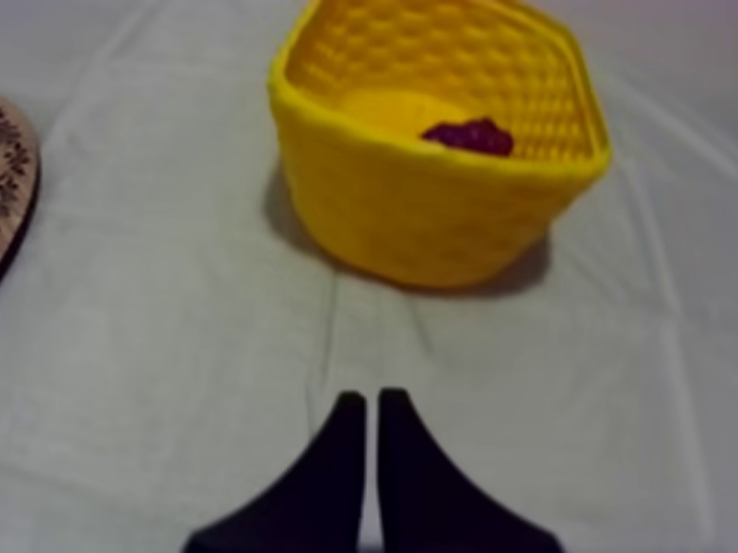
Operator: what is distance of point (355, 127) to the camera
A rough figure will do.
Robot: 24 cm.
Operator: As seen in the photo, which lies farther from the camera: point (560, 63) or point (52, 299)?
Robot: Point (560, 63).
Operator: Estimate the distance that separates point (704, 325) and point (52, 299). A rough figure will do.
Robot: 42 cm.
